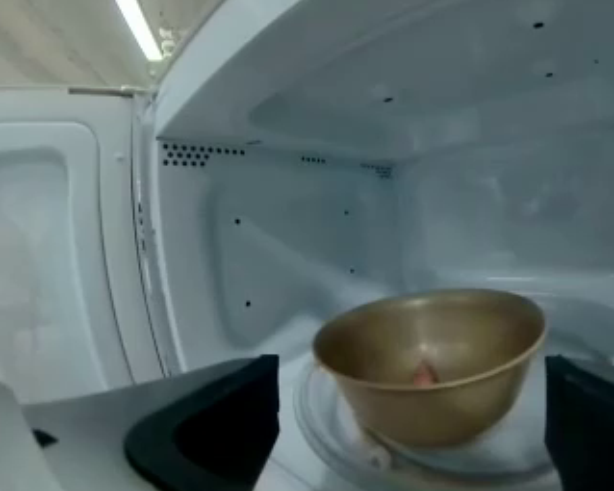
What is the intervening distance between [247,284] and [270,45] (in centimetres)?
17.5

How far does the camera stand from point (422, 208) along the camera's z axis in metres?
0.347

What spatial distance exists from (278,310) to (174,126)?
15.9 centimetres

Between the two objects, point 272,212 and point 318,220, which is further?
point 318,220

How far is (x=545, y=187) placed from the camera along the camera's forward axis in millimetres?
224

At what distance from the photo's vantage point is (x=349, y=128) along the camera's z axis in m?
0.218

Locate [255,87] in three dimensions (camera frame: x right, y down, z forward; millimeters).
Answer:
(-26, -69, 122)

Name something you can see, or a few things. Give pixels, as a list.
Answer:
- brass-coloured bowl (430, 359)
- glass turntable (358, 463)

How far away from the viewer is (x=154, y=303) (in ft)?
0.596

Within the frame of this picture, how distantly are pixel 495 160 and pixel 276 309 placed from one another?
27.1 cm

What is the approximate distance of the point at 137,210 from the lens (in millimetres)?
177

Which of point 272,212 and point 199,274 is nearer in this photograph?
point 199,274

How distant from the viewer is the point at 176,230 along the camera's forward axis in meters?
0.187

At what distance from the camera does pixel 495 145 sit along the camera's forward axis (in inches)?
10.08

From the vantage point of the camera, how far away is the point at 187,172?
7.52 inches

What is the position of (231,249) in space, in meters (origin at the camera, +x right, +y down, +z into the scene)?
(-0.056, 0.003, 0.223)

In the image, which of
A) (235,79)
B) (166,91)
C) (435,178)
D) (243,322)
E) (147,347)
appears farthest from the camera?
(435,178)

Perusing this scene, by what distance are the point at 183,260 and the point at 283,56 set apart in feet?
0.456
